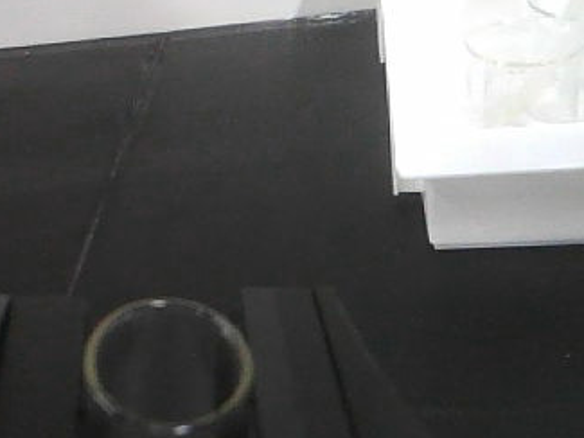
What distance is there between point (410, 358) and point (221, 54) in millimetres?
318

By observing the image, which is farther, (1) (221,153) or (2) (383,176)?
(1) (221,153)

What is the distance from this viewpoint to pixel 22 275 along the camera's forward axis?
43.2 centimetres

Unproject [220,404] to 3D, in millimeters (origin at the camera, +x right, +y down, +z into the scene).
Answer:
(-8, 19, 95)

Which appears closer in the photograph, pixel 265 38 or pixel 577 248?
pixel 577 248

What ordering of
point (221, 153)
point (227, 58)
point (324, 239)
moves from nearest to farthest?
1. point (324, 239)
2. point (221, 153)
3. point (227, 58)

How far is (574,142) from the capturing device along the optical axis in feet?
1.145

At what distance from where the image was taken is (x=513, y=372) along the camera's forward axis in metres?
0.351

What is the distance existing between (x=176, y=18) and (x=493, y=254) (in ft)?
1.053

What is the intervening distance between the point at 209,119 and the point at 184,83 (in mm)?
58

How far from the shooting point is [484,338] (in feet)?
1.202

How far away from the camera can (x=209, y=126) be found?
0.534 m

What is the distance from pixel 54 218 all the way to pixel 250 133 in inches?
4.93

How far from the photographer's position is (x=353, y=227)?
43.3 centimetres

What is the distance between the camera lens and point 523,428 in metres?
0.329

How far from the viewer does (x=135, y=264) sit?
429 millimetres

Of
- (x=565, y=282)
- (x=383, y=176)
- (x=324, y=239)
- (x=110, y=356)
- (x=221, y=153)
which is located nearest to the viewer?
(x=110, y=356)

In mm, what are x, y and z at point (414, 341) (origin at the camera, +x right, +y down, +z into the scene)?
(47, 48, 368)

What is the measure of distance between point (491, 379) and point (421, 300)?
0.049 meters

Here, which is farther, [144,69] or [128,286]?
[144,69]

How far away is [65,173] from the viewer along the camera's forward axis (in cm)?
50.7

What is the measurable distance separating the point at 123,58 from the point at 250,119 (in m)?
0.151

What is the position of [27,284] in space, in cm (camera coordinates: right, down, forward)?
(-12.8, 3.3, 42.4)
